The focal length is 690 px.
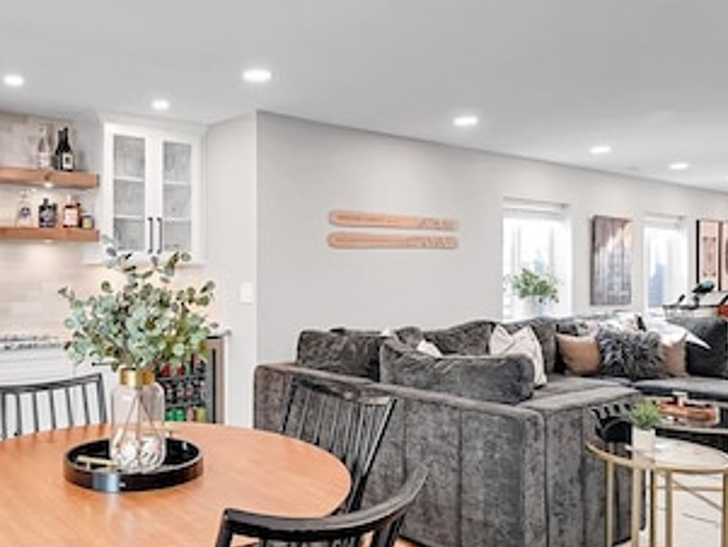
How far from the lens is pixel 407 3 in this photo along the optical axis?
2876mm

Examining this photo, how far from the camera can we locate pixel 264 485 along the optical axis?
1922 millimetres

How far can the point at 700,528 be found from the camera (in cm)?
400

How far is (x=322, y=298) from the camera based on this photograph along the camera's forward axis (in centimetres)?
490

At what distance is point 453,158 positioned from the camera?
6.06 metres

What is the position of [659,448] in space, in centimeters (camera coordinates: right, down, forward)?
(117, 73, 318)

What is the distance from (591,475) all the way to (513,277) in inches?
147

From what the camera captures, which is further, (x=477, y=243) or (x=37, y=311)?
(x=477, y=243)

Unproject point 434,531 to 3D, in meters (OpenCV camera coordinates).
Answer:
(0.30, 1.21, 3.37)

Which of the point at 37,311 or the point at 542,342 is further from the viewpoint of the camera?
the point at 542,342

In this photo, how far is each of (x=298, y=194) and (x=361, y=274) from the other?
0.83 m

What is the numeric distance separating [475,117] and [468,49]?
1499 millimetres

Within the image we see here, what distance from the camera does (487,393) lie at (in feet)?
11.0

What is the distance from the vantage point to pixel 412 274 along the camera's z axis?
5652 mm

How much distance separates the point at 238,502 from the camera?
5.80 ft

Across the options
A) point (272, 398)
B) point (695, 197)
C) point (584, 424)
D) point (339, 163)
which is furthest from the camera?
point (695, 197)

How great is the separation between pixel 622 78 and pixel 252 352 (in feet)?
8.72

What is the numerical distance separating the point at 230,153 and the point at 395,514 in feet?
12.1

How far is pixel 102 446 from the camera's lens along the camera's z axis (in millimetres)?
2097

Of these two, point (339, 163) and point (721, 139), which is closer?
point (339, 163)

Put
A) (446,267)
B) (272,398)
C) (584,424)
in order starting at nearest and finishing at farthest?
(584,424), (272,398), (446,267)

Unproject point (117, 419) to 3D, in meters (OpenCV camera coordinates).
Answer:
(-0.73, 0.44, 1.94)

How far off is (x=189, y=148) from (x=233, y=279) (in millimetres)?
1015
